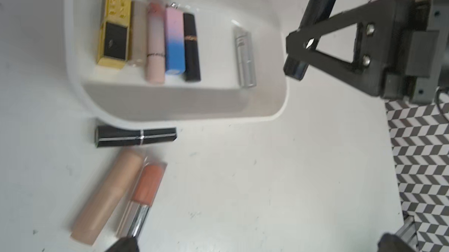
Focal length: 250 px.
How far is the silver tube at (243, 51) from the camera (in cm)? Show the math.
Physical span: about 9.3 cm
Edges: (241, 28), (248, 88)
Span in pixels = sqrt((248 - 241)^2 + (88 - 28)^2) = 60 px
Depth = focal length * physical span / span in pixels = 250 * 9.3 / 60 = 38.8 cm
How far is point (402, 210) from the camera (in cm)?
72.6
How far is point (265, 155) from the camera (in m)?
0.400
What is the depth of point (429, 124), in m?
0.670
